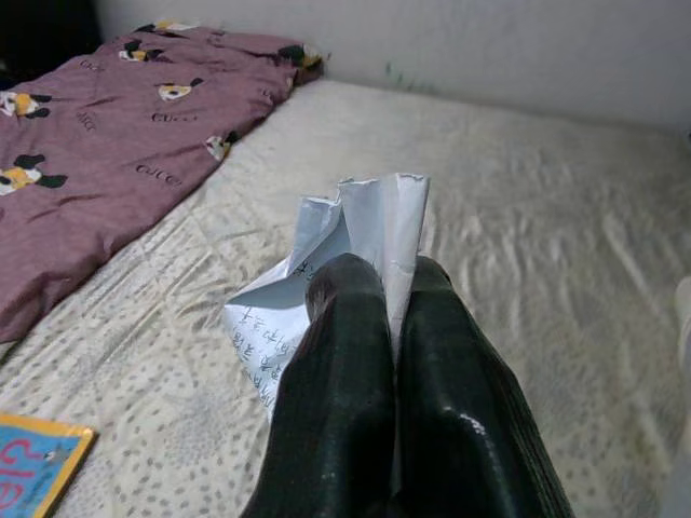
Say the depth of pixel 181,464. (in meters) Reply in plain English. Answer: Pixel 181,464 is at a depth of 0.438 m.
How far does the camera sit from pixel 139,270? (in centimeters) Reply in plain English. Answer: From where the picture was taken, pixel 139,270 is about 65.0 cm away.
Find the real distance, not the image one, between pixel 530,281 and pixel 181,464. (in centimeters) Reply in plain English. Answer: The vector from pixel 530,281 to pixel 181,464 has a length of 55.1 cm.
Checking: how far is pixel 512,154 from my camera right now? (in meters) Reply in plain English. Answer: Along the camera's viewing axis, pixel 512,154 is 1.036 m out.
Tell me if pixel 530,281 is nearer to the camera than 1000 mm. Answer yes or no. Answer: Yes.
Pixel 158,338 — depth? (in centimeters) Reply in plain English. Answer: The range from the camera to pixel 158,338 is 55.6 cm.
